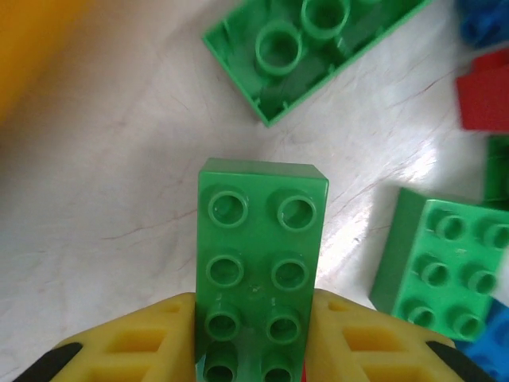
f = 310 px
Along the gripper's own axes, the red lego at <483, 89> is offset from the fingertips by 0.072m to the right, 0.059m up and 0.033m forward.
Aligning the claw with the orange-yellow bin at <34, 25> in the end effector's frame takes 0.053m to the left and 0.076m up.
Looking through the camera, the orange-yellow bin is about 0.075m away.
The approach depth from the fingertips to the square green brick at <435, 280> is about 0.013m.
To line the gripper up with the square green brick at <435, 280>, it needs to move 0.062m to the right.
